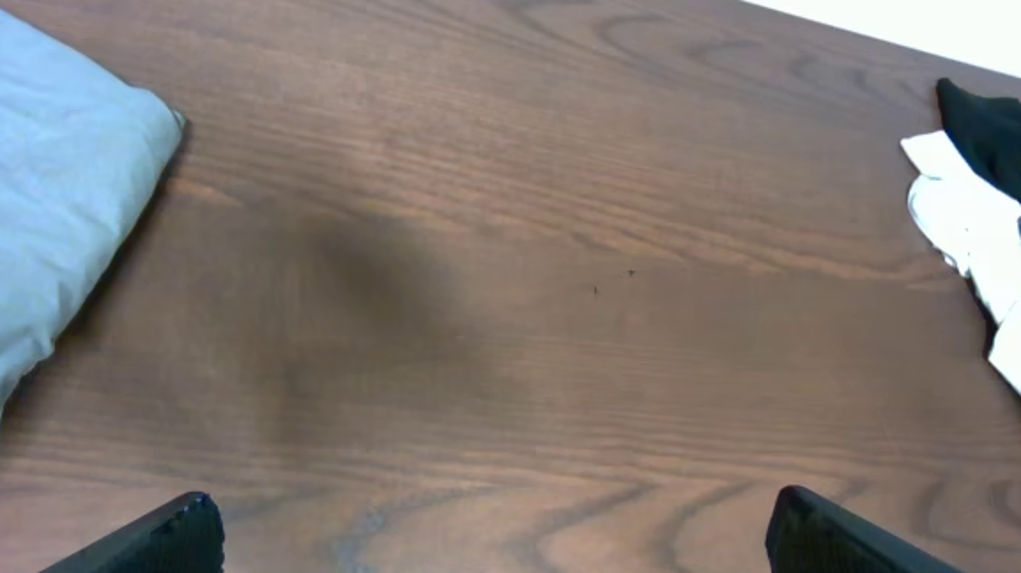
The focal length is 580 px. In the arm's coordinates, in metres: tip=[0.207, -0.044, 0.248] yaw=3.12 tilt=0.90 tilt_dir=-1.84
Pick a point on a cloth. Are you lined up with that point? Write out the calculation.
Cloth: pixel (45, 144)
Spot straight below the gripper: (340, 547)
Offset right in the picture ≈ -0.178 m
Offset up in the picture ≈ 0.191 m
Picture right, in the arm's axes = (cos(yaw), sin(yaw)) = (cos(3.12), sin(3.12)) = (-1.000, 0.022)
Picture up, in the arm's axes = (-sin(yaw), cos(yaw)) = (-0.022, -1.000)
Move = offset right * picture right + offset up * picture up = -0.178 * (-1.000, 0.022) + 0.191 * (-0.022, -1.000) = (0.174, -0.195) m
New position = tip + move = (0.207, -0.044) + (0.174, -0.195) = (0.381, -0.239) m
Length of the move = sqrt(0.174^2 + (-0.195)^2) = 0.261 m
Lined up (within 0.02 m)? 0.261 >= 0.02, so no
